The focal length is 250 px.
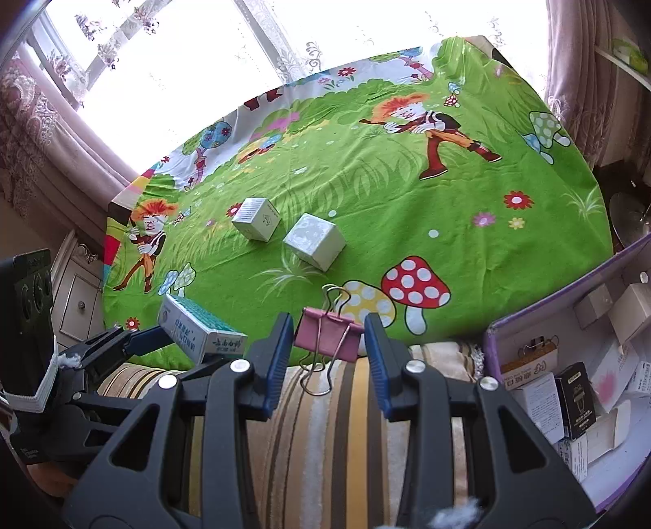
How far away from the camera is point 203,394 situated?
0.217 feet

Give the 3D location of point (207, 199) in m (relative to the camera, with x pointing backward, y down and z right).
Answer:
(-0.468, -0.112, -0.252)

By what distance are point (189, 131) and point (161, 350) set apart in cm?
68.0

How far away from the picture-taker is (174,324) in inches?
5.31

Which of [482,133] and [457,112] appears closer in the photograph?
[482,133]

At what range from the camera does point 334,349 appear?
113mm

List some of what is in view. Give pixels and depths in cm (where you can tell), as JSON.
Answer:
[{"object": "pink binder clip", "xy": [326, 334], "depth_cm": 11.6}, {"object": "open purple storage box", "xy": [570, 309]}, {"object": "striped cushion", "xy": [326, 427], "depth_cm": 11.6}]

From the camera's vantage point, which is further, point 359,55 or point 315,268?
point 359,55

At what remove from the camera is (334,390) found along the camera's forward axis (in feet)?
0.46

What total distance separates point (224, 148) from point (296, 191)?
1.239 ft

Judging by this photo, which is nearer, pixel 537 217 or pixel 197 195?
pixel 537 217

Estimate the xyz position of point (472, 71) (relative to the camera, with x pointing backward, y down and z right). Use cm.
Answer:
(-28.4, -30.3, 24.0)

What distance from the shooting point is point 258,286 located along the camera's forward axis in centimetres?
28.1

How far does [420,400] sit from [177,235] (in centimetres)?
51.7

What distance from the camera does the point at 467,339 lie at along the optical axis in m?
0.18

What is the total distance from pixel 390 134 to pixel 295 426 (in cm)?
38.2

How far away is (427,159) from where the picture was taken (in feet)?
0.93

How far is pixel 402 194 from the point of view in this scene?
0.27 m
